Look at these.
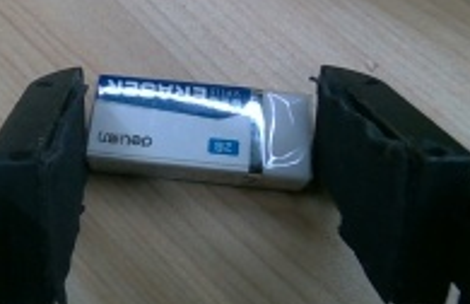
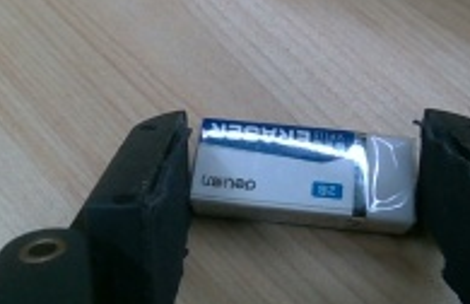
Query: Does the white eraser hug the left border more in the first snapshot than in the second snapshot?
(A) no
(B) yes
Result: (B)
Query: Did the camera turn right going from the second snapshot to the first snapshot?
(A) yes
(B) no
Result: (A)
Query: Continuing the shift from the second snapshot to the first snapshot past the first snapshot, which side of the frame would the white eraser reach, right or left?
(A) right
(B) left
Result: (B)
